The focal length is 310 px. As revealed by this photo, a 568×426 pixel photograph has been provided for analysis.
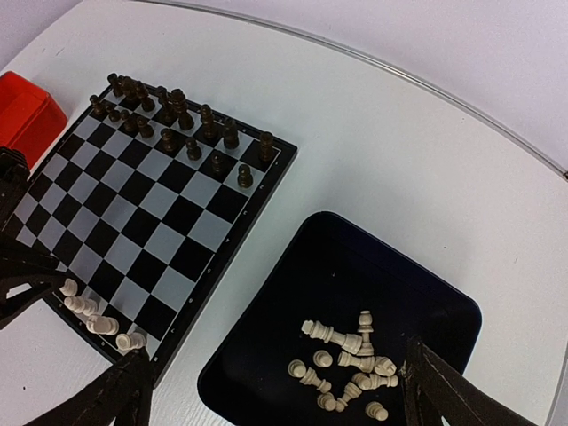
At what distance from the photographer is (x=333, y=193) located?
1.047ft

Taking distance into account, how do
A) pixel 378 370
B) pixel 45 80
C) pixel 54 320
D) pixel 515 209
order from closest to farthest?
pixel 378 370
pixel 54 320
pixel 515 209
pixel 45 80

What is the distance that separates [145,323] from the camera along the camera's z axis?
0.245m

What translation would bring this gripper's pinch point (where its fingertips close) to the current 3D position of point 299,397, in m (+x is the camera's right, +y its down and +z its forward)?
(0.020, 0.111, 0.144)

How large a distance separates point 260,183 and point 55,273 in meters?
0.212

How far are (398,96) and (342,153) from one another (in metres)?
0.143

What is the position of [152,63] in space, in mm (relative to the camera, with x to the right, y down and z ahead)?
(-189, -225, 395)

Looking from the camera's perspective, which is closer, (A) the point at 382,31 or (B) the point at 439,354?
(B) the point at 439,354

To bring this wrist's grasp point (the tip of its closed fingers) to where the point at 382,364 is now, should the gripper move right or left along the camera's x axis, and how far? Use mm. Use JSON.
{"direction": "right", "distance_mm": 89}

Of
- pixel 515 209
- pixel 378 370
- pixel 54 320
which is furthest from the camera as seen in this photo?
pixel 515 209

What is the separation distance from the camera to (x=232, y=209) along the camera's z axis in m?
0.292

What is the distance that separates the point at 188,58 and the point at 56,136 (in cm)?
22.3

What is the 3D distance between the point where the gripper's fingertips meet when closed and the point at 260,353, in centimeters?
17.5

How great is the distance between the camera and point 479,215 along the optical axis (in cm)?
31.7

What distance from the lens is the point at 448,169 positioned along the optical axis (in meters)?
0.339

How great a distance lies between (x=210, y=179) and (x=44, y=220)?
0.203m

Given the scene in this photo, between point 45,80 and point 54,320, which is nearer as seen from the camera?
point 54,320

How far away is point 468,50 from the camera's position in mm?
342

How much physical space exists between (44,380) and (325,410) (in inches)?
11.40

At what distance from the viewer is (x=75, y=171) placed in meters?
0.302

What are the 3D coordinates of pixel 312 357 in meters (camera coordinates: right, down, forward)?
(0.032, 0.129, 0.252)

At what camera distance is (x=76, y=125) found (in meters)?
0.330

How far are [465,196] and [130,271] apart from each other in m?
0.381

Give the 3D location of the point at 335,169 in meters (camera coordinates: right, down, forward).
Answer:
(0.064, -0.048, 0.330)

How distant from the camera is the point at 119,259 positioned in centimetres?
26.6

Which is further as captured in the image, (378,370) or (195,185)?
(195,185)

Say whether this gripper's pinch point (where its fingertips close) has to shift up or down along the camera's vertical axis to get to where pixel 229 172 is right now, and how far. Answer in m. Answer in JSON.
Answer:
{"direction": "up", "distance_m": 0.093}
